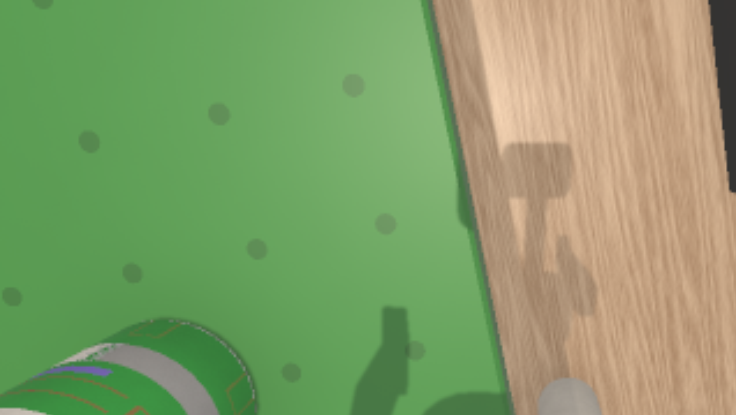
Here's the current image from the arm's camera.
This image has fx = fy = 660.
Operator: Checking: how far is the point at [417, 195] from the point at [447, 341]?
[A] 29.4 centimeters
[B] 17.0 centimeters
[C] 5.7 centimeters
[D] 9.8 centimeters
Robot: C
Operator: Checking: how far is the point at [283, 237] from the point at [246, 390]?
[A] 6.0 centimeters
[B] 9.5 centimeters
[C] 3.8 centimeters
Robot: A
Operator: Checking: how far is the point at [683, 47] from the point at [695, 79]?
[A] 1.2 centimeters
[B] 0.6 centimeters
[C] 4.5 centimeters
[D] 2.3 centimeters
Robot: C
